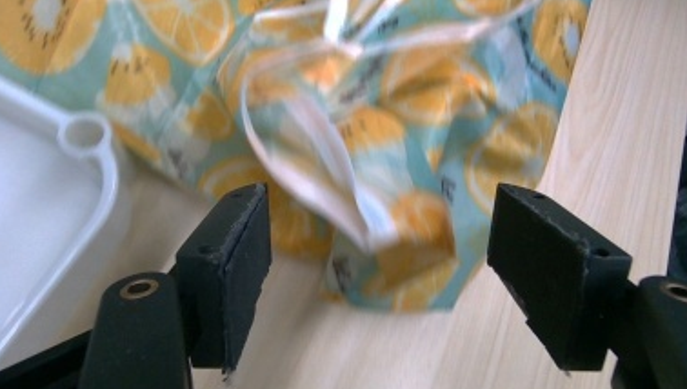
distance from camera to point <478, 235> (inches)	6.1
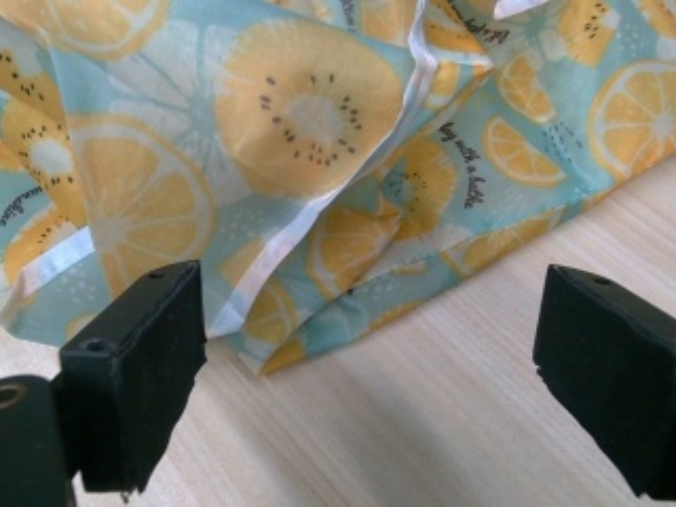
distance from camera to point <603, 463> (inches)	5.5
